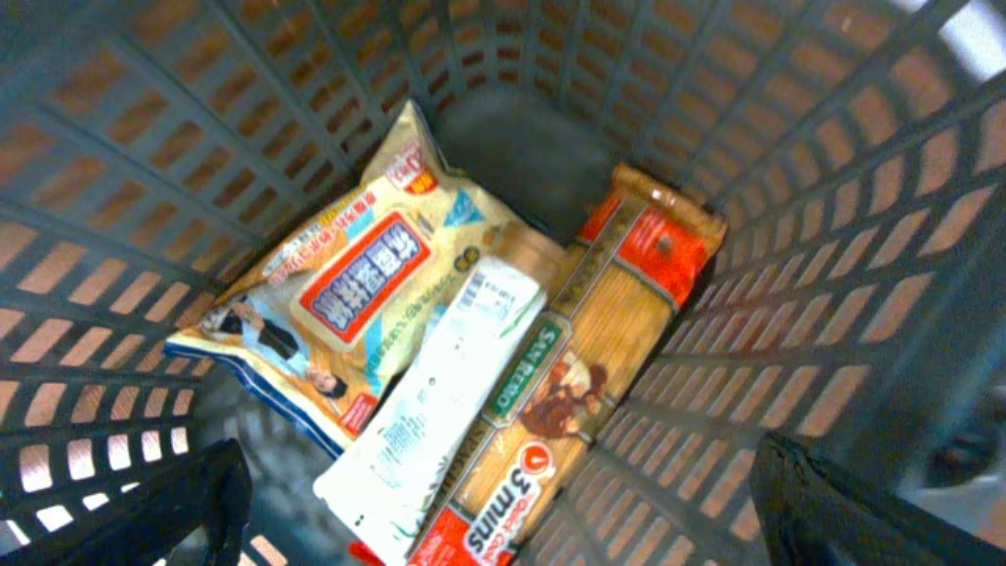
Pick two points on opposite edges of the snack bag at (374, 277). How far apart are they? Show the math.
Physical span ≈ 19.0 cm
Opposite edges: (258, 393), (471, 181)
Apparent span = √((471 − 258)² + (393 − 181)²) = 301 px
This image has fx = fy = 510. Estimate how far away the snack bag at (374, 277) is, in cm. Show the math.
Distance = focal length × physical span / apparent span = 510 × 19.0 / 301 = 32.2 cm
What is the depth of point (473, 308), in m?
0.298
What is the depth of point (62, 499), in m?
0.241
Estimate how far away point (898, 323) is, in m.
0.153
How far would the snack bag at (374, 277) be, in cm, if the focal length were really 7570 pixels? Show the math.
Distance = focal length × physical span / apparent span = 7570 × 19.0 / 301 = 477.8 cm
